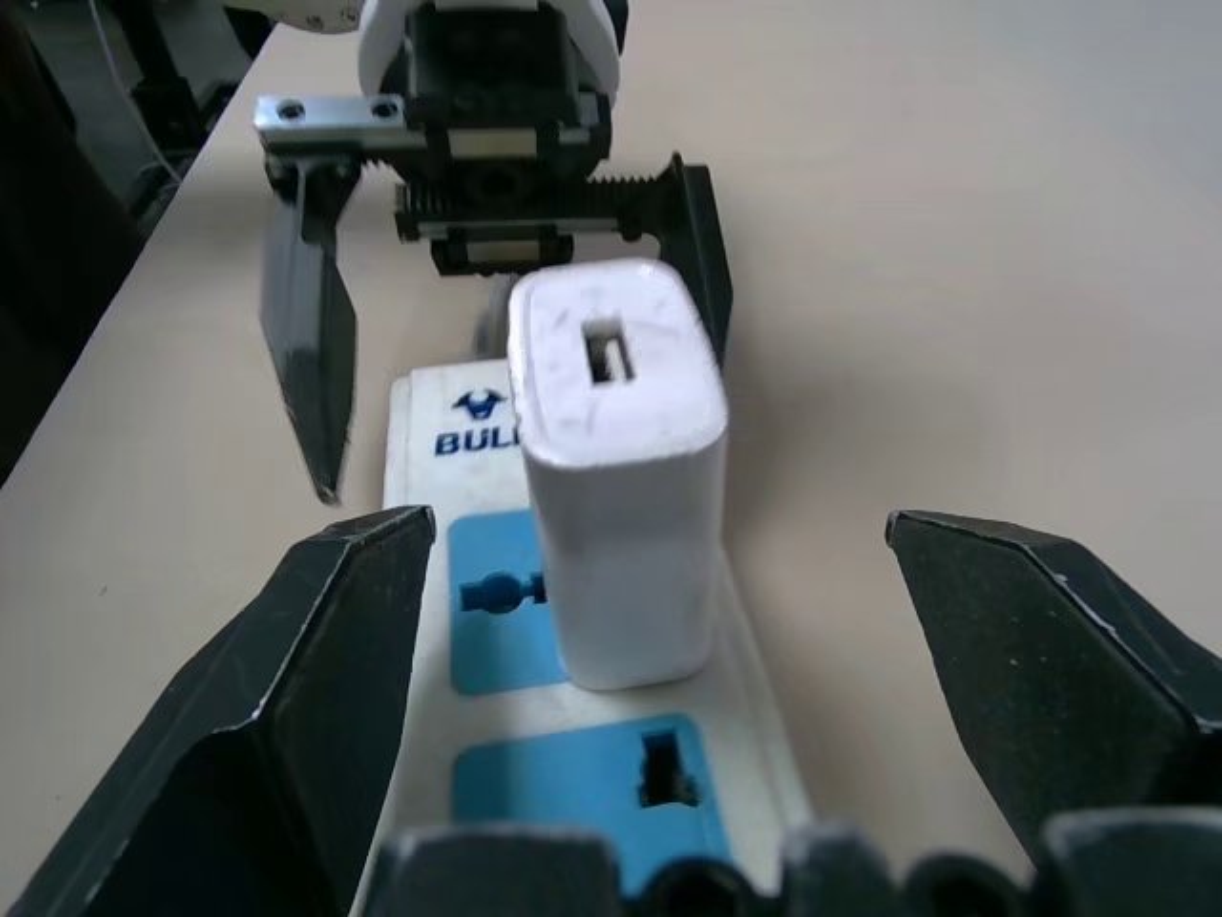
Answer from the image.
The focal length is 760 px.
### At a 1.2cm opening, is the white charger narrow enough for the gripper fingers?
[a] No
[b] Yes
[a]

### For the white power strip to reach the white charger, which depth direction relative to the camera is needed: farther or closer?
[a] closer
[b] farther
[a]

